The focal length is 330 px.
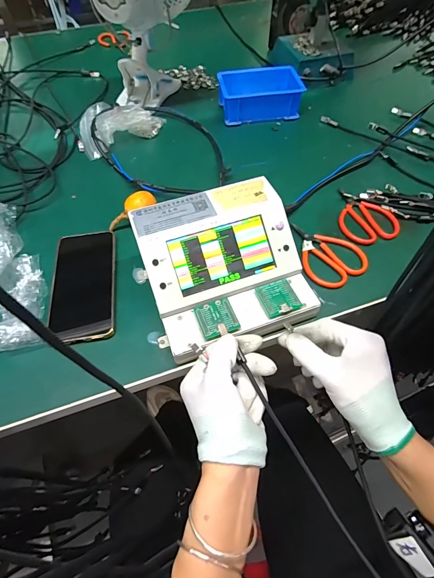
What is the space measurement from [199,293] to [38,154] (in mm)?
412

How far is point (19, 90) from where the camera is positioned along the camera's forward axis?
676 mm

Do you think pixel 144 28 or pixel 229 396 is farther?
pixel 144 28

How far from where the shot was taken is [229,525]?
255 millimetres

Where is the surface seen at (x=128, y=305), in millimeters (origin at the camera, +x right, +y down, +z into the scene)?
(-110, 20, 410)

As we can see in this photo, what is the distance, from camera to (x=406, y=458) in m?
0.292

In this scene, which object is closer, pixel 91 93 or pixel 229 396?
pixel 229 396

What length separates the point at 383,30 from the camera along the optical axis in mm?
802

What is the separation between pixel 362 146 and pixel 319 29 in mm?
302

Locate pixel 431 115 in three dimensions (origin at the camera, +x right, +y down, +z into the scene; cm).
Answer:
(36.3, -29.3, 55.9)

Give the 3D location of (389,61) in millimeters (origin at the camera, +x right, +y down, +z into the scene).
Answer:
(380, -501, 727)

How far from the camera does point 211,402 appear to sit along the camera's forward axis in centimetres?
27.8

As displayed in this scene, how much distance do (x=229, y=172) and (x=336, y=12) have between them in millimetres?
715

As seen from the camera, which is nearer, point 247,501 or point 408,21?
point 247,501

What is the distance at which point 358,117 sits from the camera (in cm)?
62.1

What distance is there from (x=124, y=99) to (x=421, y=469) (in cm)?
72.5

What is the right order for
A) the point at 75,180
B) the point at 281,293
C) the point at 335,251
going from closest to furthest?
the point at 281,293
the point at 335,251
the point at 75,180

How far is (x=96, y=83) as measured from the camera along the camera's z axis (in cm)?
69.9

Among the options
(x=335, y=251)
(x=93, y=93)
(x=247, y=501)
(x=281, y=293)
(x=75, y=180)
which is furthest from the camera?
(x=93, y=93)

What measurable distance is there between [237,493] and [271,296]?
0.188m

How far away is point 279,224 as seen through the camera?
1.221ft

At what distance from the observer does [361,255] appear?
1.389ft

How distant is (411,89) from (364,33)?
26.0cm
